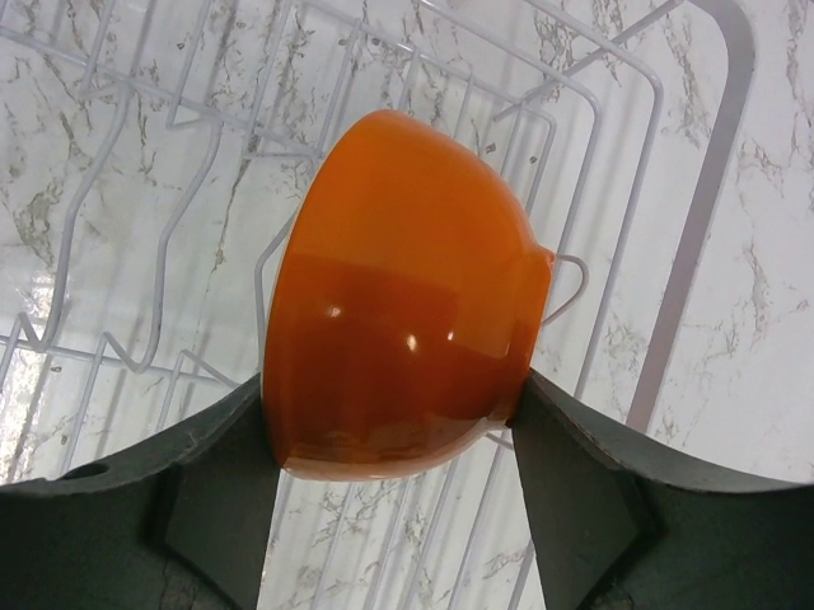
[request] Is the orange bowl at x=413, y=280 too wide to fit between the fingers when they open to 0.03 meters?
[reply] Yes.
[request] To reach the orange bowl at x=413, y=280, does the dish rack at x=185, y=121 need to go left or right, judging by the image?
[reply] Right.
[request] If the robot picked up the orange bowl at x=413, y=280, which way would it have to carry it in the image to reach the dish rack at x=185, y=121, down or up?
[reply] Up.
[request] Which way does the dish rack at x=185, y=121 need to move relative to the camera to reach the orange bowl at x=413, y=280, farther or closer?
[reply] Closer.
